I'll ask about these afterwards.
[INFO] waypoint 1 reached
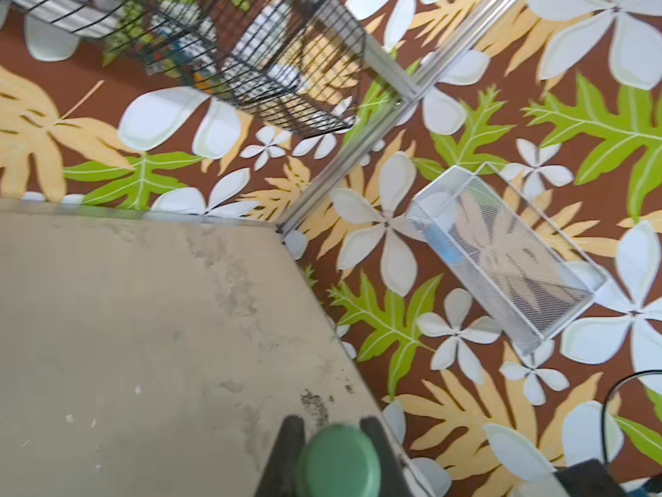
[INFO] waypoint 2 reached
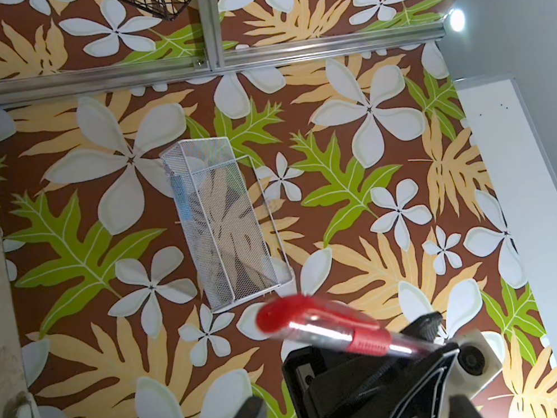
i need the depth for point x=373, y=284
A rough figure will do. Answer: 75 centimetres
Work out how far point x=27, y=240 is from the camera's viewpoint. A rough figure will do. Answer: 76 centimetres
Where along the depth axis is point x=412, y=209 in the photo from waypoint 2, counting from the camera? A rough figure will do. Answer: 79 centimetres
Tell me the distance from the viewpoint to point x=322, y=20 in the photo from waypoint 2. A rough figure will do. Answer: 78 centimetres
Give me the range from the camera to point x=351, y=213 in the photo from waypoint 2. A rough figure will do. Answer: 79 centimetres
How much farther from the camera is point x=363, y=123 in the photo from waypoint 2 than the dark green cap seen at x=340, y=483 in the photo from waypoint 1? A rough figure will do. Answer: 77 centimetres
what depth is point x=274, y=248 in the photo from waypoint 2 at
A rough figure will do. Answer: 76 centimetres
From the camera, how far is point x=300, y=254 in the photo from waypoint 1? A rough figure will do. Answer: 95 centimetres
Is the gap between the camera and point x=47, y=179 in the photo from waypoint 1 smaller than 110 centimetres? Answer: Yes
